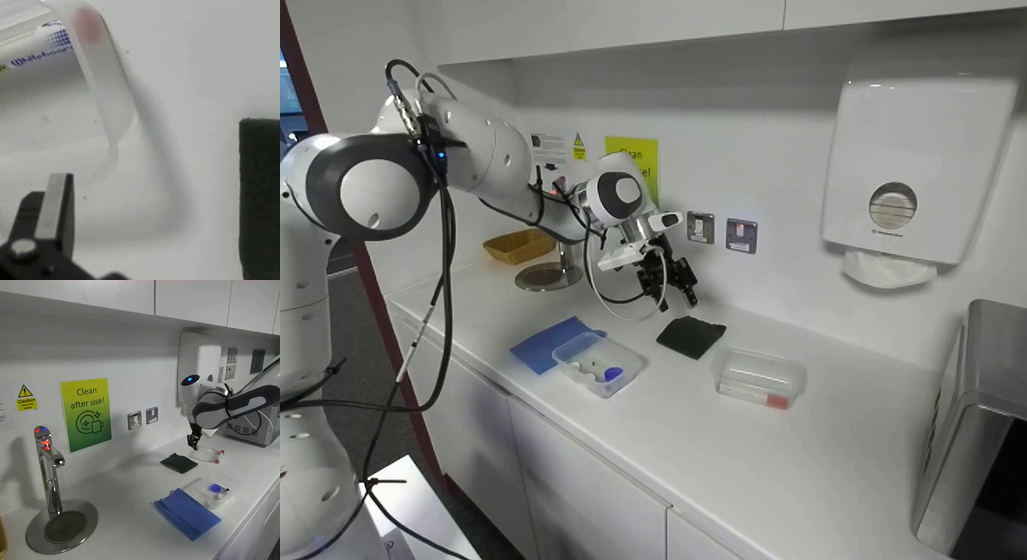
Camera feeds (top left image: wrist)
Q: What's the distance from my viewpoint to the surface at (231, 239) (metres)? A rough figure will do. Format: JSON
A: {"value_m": 0.35}
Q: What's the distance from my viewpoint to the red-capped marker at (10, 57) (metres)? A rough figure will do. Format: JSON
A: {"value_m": 0.34}
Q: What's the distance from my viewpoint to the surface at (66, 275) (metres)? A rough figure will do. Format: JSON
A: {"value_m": 0.11}
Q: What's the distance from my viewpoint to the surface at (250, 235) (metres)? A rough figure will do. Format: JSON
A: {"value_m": 0.32}
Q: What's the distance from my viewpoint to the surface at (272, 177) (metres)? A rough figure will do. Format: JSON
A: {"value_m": 0.31}
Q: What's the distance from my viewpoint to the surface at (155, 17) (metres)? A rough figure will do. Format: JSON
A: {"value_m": 0.31}
